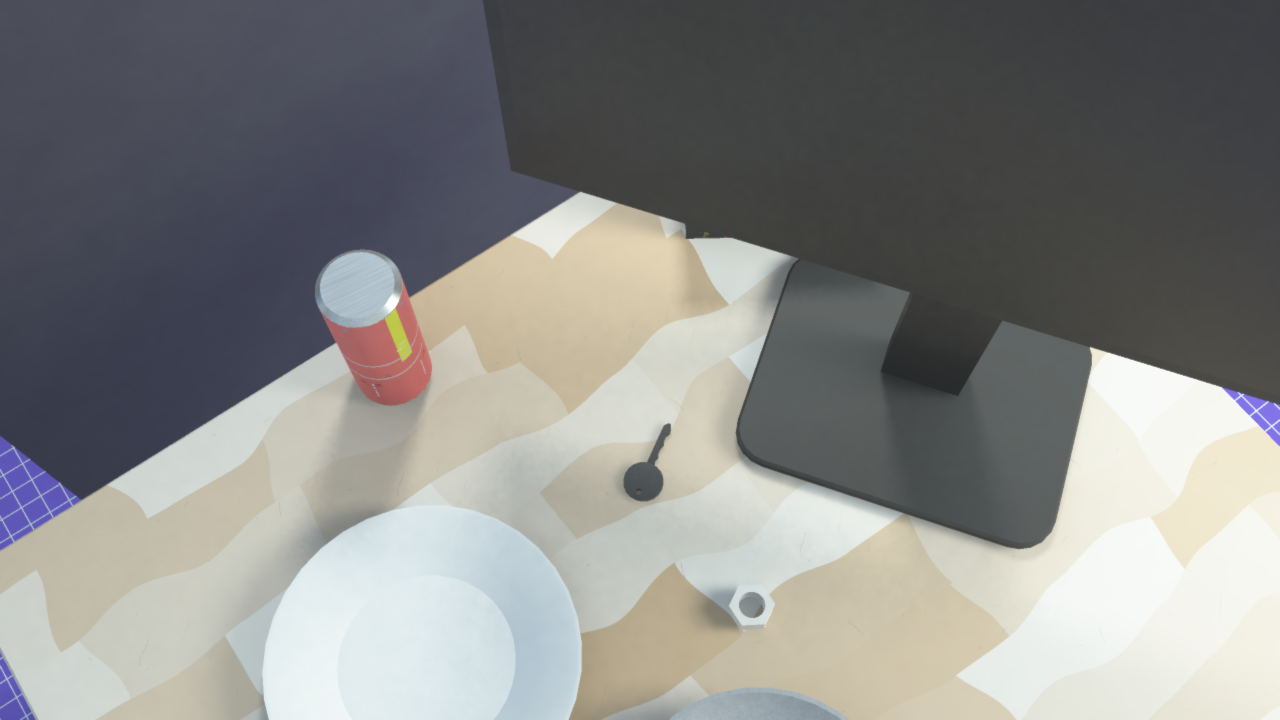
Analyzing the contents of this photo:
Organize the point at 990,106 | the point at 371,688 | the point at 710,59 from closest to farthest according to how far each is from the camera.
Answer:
the point at 990,106 < the point at 710,59 < the point at 371,688

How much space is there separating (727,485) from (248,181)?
0.599m

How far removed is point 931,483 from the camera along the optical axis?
2.858ft

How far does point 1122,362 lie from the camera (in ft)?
3.012

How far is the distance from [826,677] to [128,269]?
76.1 cm

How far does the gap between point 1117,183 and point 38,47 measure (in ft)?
2.484

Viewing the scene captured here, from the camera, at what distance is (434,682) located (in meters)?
0.824

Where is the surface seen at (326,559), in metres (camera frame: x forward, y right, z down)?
(0.841, -0.202, 0.128)

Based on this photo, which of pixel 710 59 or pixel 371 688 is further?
pixel 371 688

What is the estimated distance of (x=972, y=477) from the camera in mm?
873

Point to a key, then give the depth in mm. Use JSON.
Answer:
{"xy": [647, 473], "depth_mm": 881}

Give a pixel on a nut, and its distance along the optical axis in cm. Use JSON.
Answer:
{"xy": [754, 593], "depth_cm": 84.1}

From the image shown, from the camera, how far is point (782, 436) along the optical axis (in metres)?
0.885

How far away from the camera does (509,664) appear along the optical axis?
82.8cm

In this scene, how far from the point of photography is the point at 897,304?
0.925 metres

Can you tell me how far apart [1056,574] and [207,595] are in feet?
1.817

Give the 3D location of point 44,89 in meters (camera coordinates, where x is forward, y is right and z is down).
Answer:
(0.986, -0.449, -0.204)

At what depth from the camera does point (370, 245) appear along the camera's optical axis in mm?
1438

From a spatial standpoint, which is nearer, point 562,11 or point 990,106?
point 990,106
